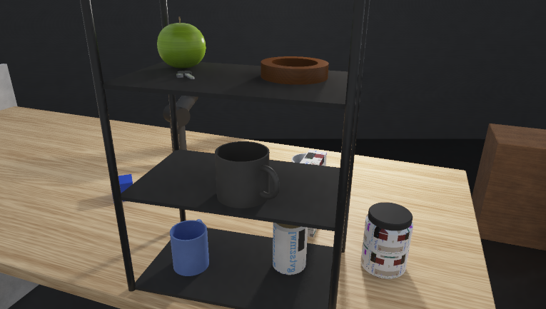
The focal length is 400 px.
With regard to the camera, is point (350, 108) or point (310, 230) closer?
point (350, 108)

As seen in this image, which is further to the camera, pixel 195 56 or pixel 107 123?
pixel 195 56

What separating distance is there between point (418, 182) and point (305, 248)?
1.766ft

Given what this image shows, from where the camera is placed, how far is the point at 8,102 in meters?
1.762

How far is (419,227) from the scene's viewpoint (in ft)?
3.067

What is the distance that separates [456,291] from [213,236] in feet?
1.655

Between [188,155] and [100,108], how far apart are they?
251 mm

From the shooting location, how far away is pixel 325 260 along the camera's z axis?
31.88 inches

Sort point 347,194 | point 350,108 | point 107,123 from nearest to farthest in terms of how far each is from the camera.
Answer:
1. point 350,108
2. point 107,123
3. point 347,194

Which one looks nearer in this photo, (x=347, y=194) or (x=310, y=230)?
(x=347, y=194)

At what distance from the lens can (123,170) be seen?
1200 mm

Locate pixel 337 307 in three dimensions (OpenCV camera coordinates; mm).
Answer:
(115, 271, 701)

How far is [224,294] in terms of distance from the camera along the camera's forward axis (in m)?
0.722

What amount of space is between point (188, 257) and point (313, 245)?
0.268 m

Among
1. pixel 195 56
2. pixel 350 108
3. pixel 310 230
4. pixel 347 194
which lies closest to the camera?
pixel 350 108

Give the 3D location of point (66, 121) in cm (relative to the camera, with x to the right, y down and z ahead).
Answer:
(-82.3, -13.1, 160.6)

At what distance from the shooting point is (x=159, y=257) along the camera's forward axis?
2.684 feet

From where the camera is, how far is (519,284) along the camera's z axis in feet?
6.777

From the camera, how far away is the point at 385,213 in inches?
29.59

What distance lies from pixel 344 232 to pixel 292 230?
153 mm

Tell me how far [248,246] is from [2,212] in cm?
62.1

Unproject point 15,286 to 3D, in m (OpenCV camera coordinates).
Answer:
(-1.223, 0.628, 1.929)

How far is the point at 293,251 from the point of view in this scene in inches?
29.19
